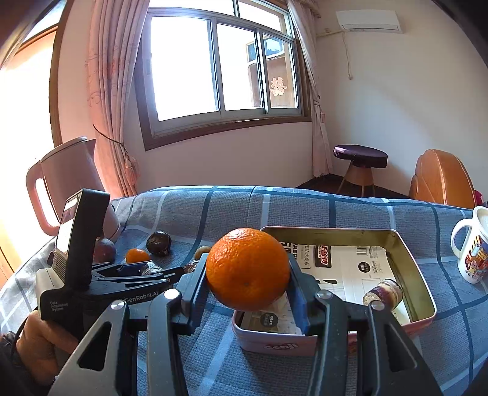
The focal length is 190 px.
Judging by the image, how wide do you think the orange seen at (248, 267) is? 4.5 centimeters
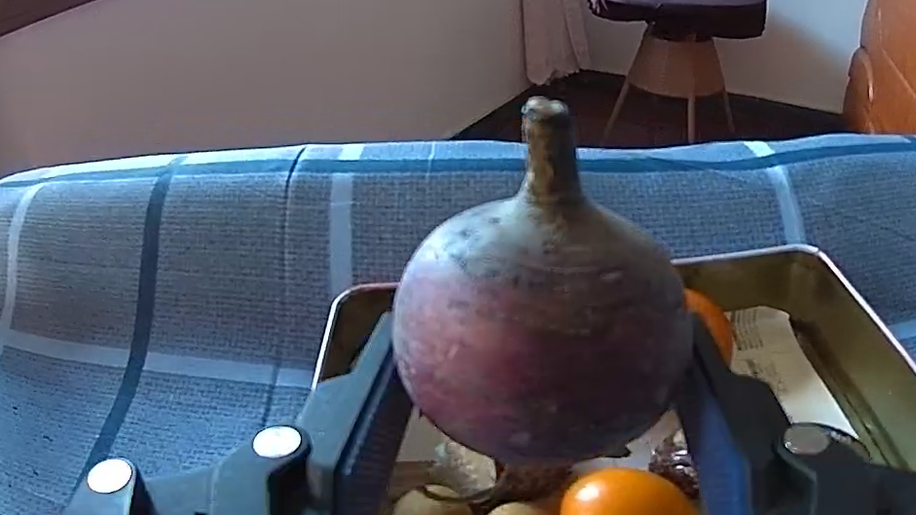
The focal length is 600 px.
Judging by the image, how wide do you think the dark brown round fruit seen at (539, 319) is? 4.6 centimeters
